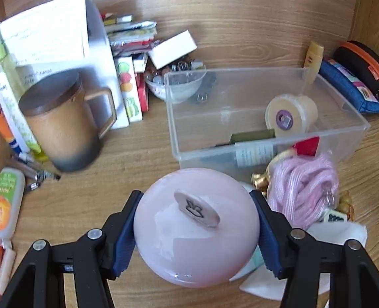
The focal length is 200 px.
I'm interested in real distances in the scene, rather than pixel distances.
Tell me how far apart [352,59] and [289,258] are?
47.4cm

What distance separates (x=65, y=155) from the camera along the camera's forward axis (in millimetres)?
224

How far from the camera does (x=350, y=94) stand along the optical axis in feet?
0.969

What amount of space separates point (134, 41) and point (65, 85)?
0.104 metres

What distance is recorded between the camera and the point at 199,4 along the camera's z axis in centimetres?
29.3

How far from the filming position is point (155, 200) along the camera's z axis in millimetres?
91

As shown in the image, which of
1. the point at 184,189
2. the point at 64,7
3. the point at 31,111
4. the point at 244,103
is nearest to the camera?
the point at 184,189

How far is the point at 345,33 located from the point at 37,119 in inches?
25.76

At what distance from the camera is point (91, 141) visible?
248 millimetres

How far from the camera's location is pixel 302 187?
18.0cm

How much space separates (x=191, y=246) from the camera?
7.7 centimetres

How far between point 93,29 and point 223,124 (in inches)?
9.07

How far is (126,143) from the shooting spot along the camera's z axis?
0.290 metres

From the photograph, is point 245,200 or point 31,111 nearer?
point 245,200

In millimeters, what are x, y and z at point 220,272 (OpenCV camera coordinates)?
(12, 51, 75)

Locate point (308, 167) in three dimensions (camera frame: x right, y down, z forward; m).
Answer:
(0.116, 0.014, 0.174)

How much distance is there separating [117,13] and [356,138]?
1.399 ft

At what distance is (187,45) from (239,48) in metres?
0.143

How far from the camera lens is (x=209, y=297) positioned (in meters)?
0.154

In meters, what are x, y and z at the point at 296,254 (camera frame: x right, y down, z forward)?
(0.042, 0.040, 0.065)

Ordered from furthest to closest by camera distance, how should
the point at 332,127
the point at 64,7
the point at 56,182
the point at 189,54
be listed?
the point at 189,54
the point at 332,127
the point at 56,182
the point at 64,7

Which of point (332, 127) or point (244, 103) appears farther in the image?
point (244, 103)

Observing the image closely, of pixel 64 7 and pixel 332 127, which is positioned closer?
pixel 64 7
